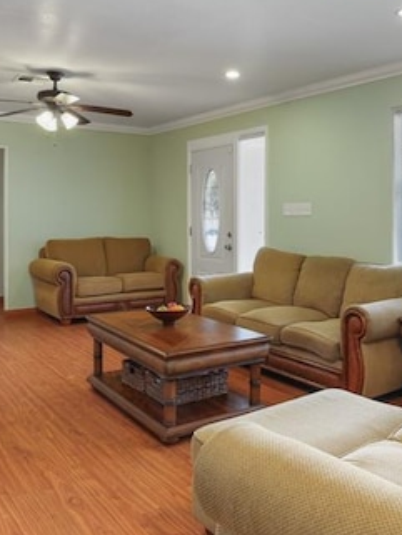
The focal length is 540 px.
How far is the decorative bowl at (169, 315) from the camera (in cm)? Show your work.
Opposite edges: (149, 314), (187, 308)
True span ~ 24.7 cm
Apparent span = sqrt((187 - 149)**2 + (314 - 308)**2) = 38 px
Distance from the camera = focal length * true span / apparent span = 540 * 24.7 / 38 = 351.0 cm
